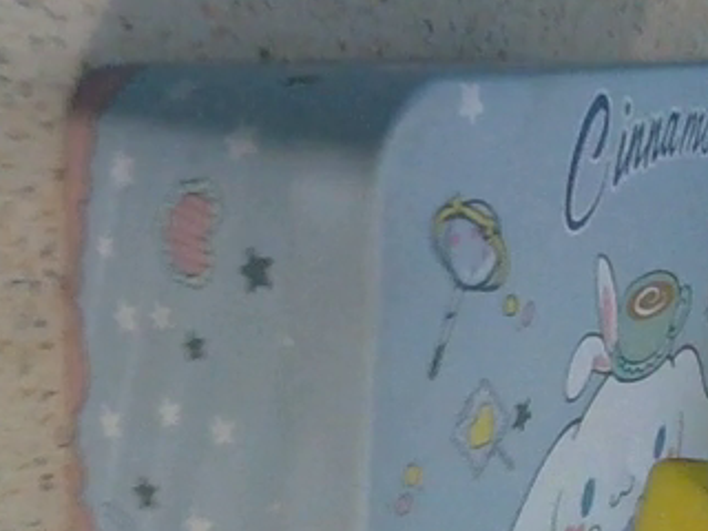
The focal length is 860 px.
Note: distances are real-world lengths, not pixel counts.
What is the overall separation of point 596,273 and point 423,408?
0.052 m

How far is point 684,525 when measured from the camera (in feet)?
0.304

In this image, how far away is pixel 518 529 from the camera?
15.8cm

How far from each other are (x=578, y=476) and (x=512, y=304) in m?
0.051

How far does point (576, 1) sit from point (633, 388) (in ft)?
0.531

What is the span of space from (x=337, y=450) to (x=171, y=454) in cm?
4.0

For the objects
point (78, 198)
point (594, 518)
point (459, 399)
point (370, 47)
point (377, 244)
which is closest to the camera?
point (377, 244)

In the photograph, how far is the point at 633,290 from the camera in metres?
0.177

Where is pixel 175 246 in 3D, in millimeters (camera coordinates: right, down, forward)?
(-29, -3, 137)

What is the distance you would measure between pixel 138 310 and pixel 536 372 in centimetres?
6.8

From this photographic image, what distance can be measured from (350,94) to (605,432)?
0.317 ft

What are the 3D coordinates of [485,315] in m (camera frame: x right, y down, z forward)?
(0.019, 0.007, 0.135)

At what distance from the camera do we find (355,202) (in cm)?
10.9

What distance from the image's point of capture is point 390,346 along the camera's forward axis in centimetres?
11.6

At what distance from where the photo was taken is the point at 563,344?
0.157 meters

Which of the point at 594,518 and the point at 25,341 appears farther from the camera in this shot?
the point at 594,518

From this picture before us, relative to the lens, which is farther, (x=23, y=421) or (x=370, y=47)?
(x=370, y=47)

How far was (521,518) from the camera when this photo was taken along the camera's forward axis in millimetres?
158

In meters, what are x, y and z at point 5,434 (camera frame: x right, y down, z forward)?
(-0.066, 0.032, 0.158)

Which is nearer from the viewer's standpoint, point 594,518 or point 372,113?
point 372,113

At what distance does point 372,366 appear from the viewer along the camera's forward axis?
0.374ft

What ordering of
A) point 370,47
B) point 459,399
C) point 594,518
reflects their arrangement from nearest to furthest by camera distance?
1. point 459,399
2. point 594,518
3. point 370,47

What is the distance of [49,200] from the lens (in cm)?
15.5
